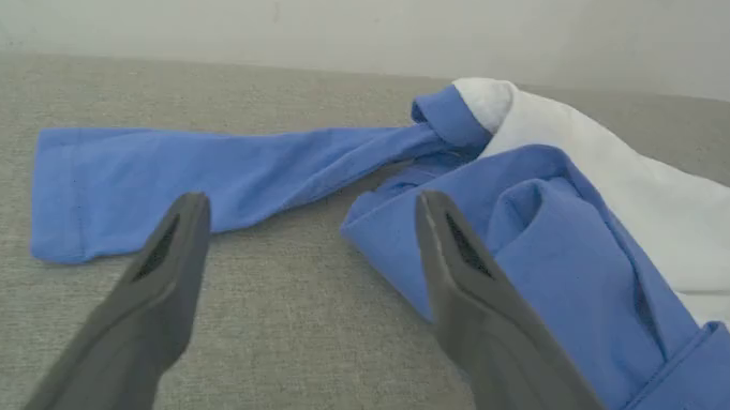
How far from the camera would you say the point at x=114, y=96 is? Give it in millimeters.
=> 322 mm.
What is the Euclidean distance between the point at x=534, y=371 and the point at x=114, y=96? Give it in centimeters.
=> ~32.3 cm
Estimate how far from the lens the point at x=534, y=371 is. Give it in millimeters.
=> It's roughly 70 mm from the lens.
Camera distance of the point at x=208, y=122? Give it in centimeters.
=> That's 31.4 cm.
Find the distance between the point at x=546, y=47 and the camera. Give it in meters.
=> Looks like 0.627 m.
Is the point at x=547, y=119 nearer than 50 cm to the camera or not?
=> Yes.
